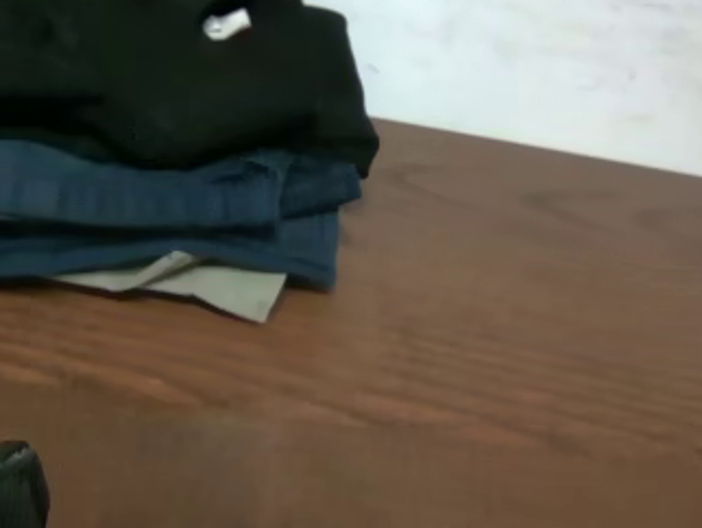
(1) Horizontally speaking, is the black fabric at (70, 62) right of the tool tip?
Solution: No.
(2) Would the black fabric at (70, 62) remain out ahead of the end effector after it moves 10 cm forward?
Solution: Yes.
